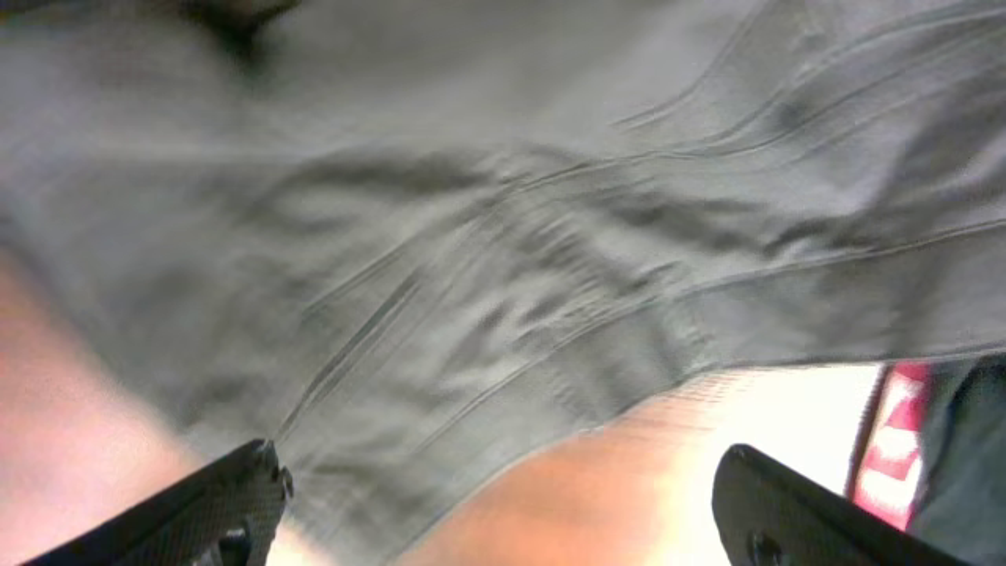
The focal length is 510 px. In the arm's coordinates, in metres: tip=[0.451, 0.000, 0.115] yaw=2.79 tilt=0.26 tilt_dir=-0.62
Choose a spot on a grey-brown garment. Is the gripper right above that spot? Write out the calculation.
Grey-brown garment: pixel (403, 230)
Where the gripper would land: (577, 257)
Error right in the picture ≈ -0.080 m
Error up in the picture ≈ 0.006 m
Picture right, in the arm's axes = (cos(yaw), sin(yaw)) = (cos(2.79), sin(2.79)) = (-0.939, 0.344)
Picture up, in the arm's axes = (-sin(yaw), cos(yaw)) = (-0.344, -0.939)
Move = error right × picture right + error up × picture up = -0.080 × (-0.939, 0.344) + 0.006 × (-0.344, -0.939) = (0.073, -0.033) m
New position = tip + move = (0.451, 0.000) + (0.073, -0.033) = (0.524, -0.033) m
Distance to move = √(0.073² + (-0.033)²) = 0.080 m
Lined up (within 0.02 m)? 0.080 ≥ 0.02, so no
